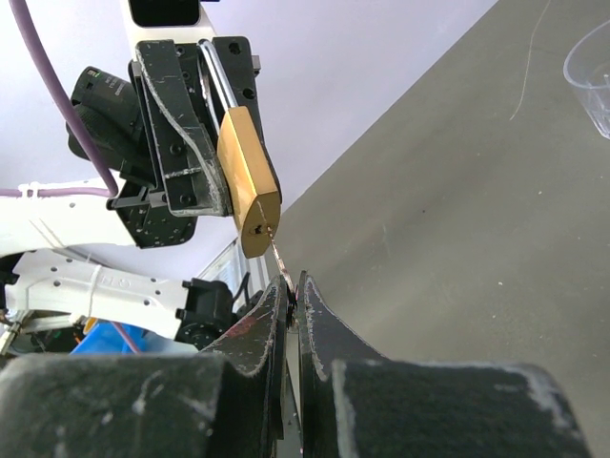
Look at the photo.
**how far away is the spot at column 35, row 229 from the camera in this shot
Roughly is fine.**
357 millimetres

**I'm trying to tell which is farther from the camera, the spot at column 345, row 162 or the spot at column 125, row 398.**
The spot at column 345, row 162

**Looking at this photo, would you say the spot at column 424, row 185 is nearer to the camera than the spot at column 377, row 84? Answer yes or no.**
Yes

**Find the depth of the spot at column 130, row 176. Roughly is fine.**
319 millimetres

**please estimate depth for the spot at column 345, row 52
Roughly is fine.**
645 millimetres

